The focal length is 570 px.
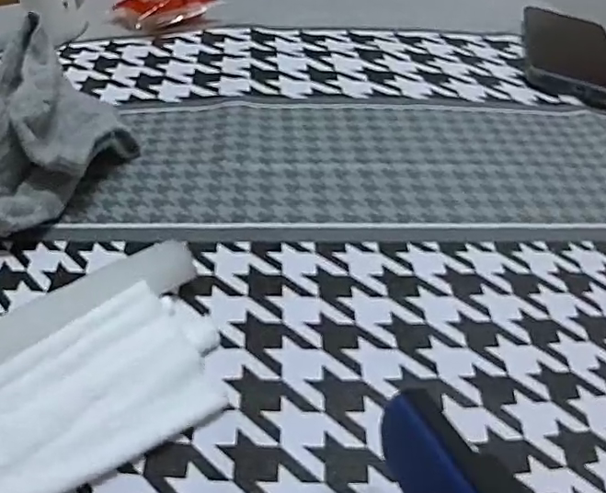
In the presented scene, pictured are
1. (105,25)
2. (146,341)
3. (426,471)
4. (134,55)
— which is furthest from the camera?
(105,25)

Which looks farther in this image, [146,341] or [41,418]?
[146,341]

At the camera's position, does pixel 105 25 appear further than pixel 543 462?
Yes

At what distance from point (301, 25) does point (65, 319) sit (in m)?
0.317

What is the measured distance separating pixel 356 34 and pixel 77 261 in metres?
0.280

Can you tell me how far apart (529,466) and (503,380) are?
3.1 centimetres

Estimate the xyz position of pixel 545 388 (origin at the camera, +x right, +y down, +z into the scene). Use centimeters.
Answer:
(8.1, 4.4, 16.6)

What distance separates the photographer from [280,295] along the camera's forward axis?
0.194 metres

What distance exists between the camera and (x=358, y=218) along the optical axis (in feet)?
0.749

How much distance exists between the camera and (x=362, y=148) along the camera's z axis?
270 millimetres

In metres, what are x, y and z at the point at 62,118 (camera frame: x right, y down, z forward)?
(-0.103, -0.056, 0.225)

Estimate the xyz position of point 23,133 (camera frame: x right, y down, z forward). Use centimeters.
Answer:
(-10.9, -4.5, 20.0)

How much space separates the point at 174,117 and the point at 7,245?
4.78 inches

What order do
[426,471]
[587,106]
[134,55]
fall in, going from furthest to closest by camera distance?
[134,55] > [587,106] > [426,471]

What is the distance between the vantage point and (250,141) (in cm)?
27.1

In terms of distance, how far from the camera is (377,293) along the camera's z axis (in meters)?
0.197

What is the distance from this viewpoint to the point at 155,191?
239 mm

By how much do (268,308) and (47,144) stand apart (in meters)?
0.116

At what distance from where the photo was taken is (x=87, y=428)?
14.1 centimetres

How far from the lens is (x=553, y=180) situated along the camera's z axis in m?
0.255

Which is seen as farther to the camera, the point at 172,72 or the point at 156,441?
the point at 172,72

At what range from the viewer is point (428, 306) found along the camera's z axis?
0.633 feet

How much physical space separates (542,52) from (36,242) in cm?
34.3
